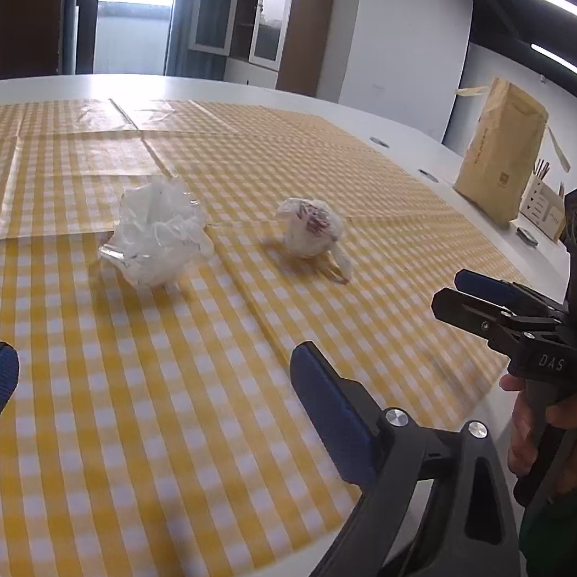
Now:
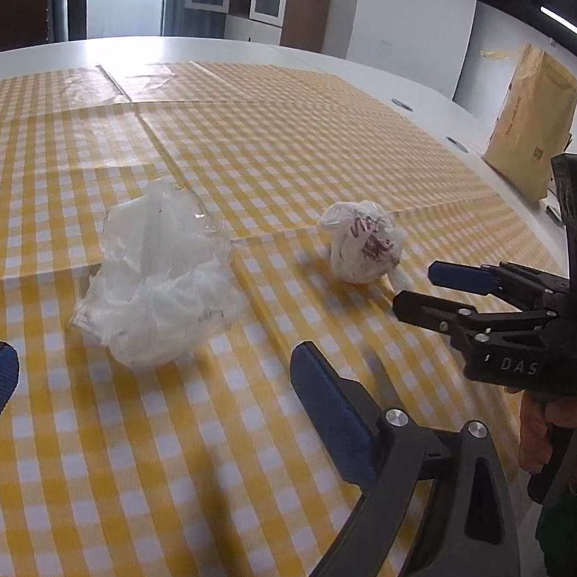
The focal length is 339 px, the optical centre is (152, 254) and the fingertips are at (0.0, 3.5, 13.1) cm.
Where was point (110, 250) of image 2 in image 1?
[125, 216]
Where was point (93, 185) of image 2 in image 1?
[108, 186]
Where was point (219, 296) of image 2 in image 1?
[197, 234]
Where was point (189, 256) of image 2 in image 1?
[178, 213]
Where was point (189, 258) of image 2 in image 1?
[179, 213]
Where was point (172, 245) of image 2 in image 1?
[167, 212]
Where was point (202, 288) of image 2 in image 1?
[186, 226]
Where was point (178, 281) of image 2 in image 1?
[172, 220]
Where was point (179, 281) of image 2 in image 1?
[173, 220]
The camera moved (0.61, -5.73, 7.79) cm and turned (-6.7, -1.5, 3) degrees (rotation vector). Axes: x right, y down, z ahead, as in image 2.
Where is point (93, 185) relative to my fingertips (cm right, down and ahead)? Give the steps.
Same point in image 1: (108, 186)
Lens distortion: small
Corrected for the turn = (108, 186) rotated by (6.7, 1.5, -3) degrees = (111, 146)
Parallax in y = 146 - 185 = -39 px
Pixels from centre = 146 - 254 = -108 px
Depth = (focal length × move down - pixels from centre × move ahead) / parallax = (339 × (-5.73) - (-108) × 7.79) / (-39) = (-1942.47 - (-841.32)) / (-39) = -1101.15 / (-39) = 28.2 cm
Right of the camera ≈ -5.0 cm
Down from the camera ≈ -5.9 cm
From the fingertips = (right, down, depth) - fingertips = (-5.0, -5.9, 28.2) - (0.0, 3.5, 13.1) = (-5.0, -9.4, 15.1) cm
Between the fingers? no
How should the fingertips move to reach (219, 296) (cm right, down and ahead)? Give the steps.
Same point in image 1: (197, 234)
Lens distortion: small
Corrected for the turn = (197, 234) rotated by (6.7, 1.5, -3) degrees = (205, 191)
Parallax in y = 191 - 296 = -105 px
Pixels from centre = 191 - 254 = -63 px
Depth = (focal length × move down - pixels from centre × move ahead) / parallax = (339 × (-5.73) - (-63) × 7.79) / (-105) = (-1942.47 - (-490.77)) / (-105) = -1451.7 / (-105) = 13.8 cm
Right of the camera = (x - centre x) × depth / focal length = (219 - 152) × 13.8 / 339 = 2.7 cm
Down from the camera = (y - centre y) × depth / focal length = (296 - 254) × 13.8 / 339 = 1.7 cm
From the fingertips = (right, down, depth) - fingertips = (2.7, 1.7, 13.8) - (0.0, 3.5, 13.1) = (2.7, -1.8, 0.7) cm
Between the fingers? maybe
